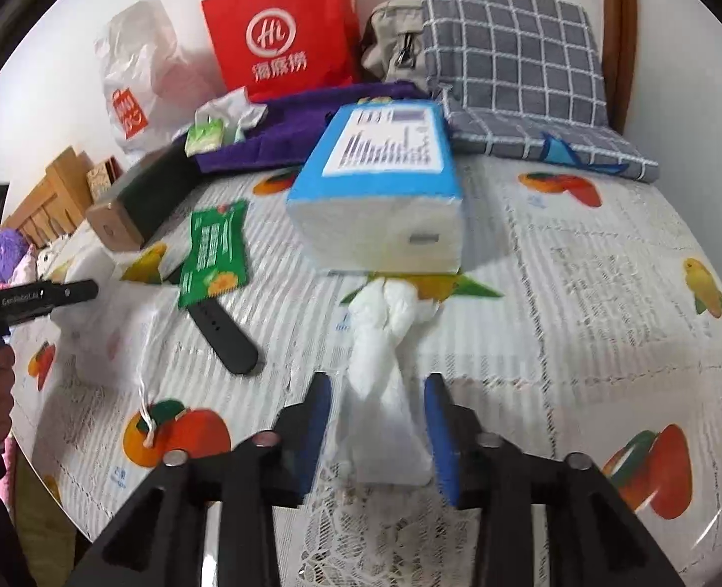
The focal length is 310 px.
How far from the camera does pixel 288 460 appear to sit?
65 millimetres

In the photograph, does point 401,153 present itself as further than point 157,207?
No

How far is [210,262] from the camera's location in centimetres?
21.0

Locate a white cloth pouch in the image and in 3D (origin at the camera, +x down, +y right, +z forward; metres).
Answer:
[117, 328], at (0.026, -0.196, 0.188)

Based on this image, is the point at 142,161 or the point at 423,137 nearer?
the point at 423,137

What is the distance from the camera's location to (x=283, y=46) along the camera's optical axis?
0.353 metres

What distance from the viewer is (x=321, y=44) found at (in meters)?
0.349

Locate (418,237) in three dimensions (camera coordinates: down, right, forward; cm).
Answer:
(-2.9, 2.9, 15.5)

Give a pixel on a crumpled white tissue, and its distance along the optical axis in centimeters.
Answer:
(384, 377), 12.2 centimeters

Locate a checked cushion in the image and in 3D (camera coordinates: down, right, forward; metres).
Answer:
(515, 59), at (-0.310, 0.195, 0.276)

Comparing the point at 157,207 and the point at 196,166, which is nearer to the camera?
the point at 157,207

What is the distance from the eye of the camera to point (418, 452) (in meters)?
0.109

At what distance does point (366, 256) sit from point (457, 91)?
0.991 feet

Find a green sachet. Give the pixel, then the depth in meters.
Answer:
[214, 253], 0.216 meters

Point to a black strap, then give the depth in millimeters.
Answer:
[227, 333], 163 millimeters

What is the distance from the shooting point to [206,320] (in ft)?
0.570

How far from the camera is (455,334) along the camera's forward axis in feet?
0.482

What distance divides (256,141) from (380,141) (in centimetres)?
17.2

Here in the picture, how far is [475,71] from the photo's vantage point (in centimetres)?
29.5

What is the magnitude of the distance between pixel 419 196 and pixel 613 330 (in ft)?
0.436

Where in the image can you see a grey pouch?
[396, 39]

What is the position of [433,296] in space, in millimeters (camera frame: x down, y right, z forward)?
(2, 39, 164)

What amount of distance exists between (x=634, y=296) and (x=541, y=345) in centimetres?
8.9
